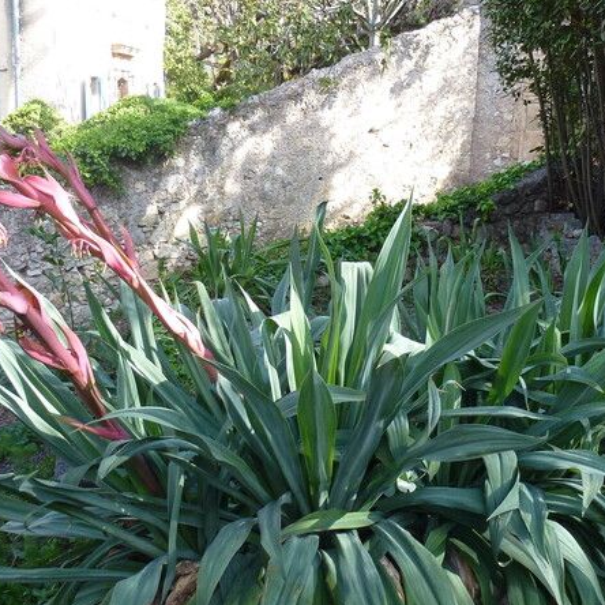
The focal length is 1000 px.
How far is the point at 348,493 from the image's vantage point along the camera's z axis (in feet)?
8.16

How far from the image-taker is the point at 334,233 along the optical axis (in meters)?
9.18

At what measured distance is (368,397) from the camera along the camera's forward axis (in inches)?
96.4

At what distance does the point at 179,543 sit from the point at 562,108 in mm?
6984

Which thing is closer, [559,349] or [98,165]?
[559,349]

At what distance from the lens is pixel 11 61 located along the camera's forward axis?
1465 centimetres

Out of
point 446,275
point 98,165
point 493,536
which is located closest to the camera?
point 493,536

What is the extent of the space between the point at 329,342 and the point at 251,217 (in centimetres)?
755

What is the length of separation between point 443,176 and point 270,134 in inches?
87.5

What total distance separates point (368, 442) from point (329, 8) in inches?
406

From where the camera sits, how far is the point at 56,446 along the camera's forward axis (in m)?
2.71

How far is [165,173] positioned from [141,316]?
6695mm

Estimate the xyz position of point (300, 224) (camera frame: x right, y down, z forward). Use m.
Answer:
(-0.02, -0.80, 10.27)

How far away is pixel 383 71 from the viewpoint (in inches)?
419

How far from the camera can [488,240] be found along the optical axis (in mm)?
8716

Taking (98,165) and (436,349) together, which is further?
(98,165)

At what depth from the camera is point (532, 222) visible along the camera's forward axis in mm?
9228

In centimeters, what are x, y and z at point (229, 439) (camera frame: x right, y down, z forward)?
(-20, 37, 266)

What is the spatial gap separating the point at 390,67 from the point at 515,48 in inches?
75.7

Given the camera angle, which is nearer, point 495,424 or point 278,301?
point 495,424

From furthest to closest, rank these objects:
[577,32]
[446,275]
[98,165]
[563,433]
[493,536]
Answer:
[98,165] > [577,32] > [446,275] > [563,433] > [493,536]

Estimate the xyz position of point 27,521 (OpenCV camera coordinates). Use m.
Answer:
(-0.68, 0.54, 2.42)

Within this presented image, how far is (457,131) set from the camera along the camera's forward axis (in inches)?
441
